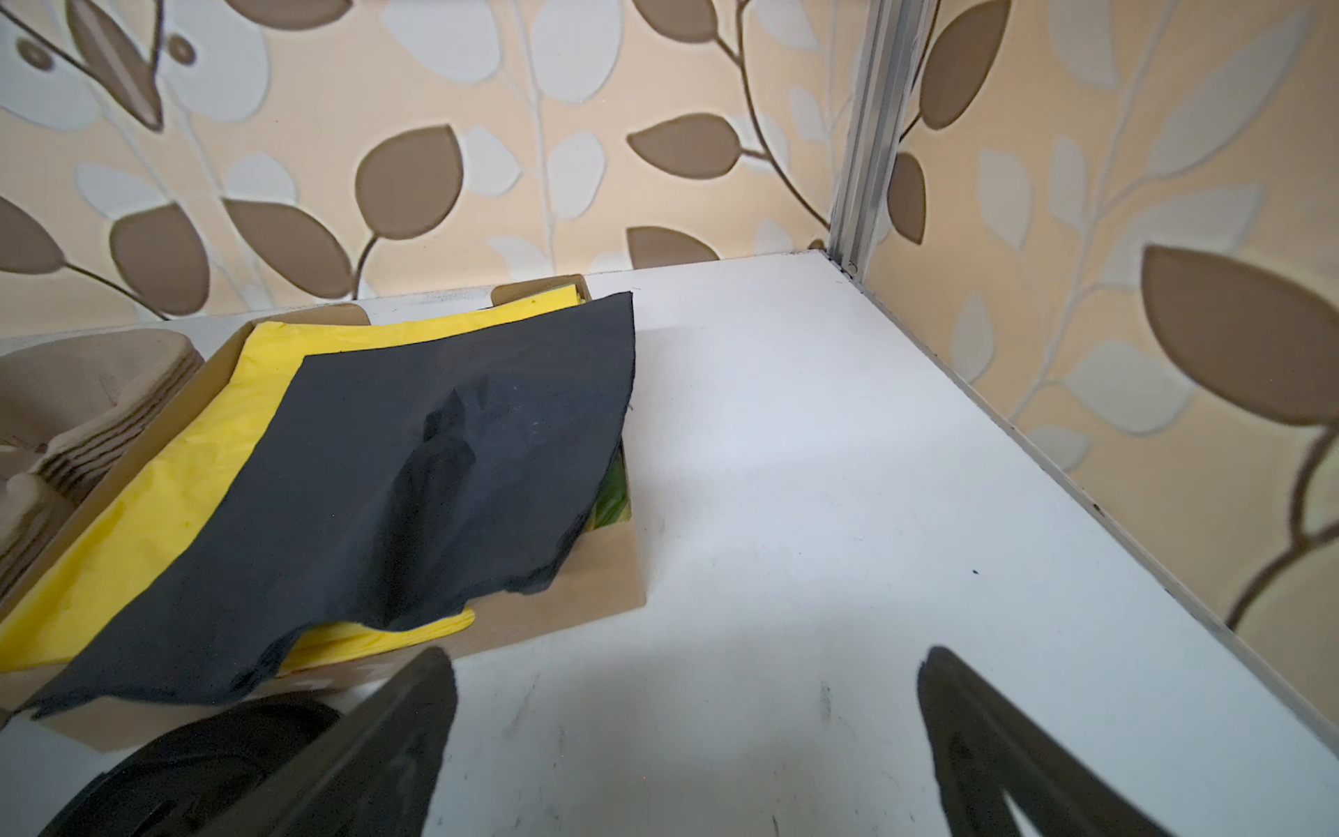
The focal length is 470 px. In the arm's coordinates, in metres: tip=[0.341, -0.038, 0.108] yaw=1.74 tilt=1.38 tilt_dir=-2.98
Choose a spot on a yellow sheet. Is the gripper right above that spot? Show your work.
Yellow sheet: pixel (155, 515)
Spot straight below the gripper: (682, 823)
Error right in the picture ≈ -0.213 m
Error up in the picture ≈ 0.084 m
Picture right, in the arm's axes = (cos(yaw), sin(yaw)) = (cos(1.74), sin(1.74)) = (-0.168, 0.986)
Picture up, in the arm's axes = (-sin(yaw), cos(yaw)) = (-0.986, -0.168)
Move = error right × picture right + error up × picture up = -0.213 × (-0.168, 0.986) + 0.084 × (-0.986, -0.168) = (-0.047, -0.224) m
Target = tip + move = (0.341, -0.038) + (-0.047, -0.224) = (0.294, -0.262) m
Length of the move = √((-0.047)² + (-0.224)²) = 0.229 m
Lined up (within 0.02 m)? 0.229 ≥ 0.02, so no
